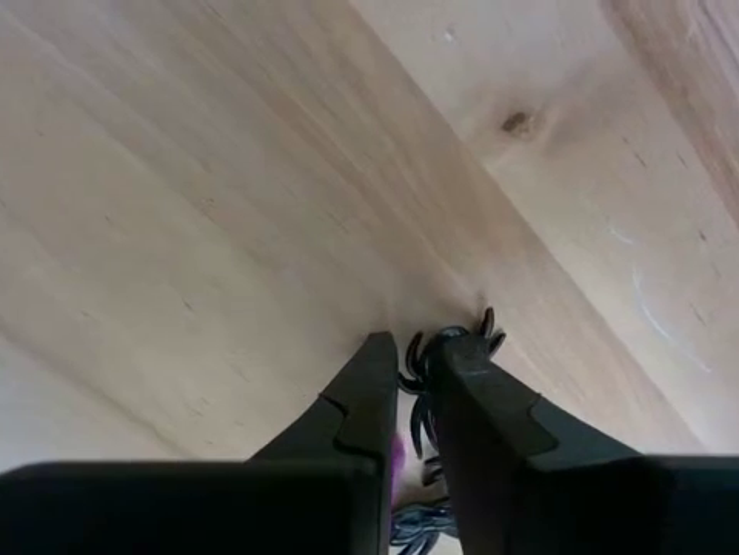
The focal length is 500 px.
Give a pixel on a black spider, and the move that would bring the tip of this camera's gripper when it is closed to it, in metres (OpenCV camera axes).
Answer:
[442,353], offset (0.002, -0.003, -0.014)

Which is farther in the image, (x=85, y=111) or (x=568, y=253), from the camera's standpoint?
(x=568, y=253)

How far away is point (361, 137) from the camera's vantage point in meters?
0.087

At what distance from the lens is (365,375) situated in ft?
0.270

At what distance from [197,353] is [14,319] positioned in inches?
1.36

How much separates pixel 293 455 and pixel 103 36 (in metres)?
0.069

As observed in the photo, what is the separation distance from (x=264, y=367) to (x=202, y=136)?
0.159 ft

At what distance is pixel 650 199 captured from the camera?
98 mm

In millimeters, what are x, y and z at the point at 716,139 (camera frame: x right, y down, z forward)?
(67, -26, 94)

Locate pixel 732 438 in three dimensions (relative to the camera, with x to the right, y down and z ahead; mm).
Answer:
(97, 43, 131)

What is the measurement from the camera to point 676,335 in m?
0.114

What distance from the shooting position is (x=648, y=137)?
0.093 meters

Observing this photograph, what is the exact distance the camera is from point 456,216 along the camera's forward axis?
0.096 meters

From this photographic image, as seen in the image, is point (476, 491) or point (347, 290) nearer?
point (476, 491)

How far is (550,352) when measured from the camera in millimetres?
112

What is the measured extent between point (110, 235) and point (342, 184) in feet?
0.141

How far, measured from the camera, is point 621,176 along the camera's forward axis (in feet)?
0.313

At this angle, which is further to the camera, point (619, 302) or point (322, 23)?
point (619, 302)
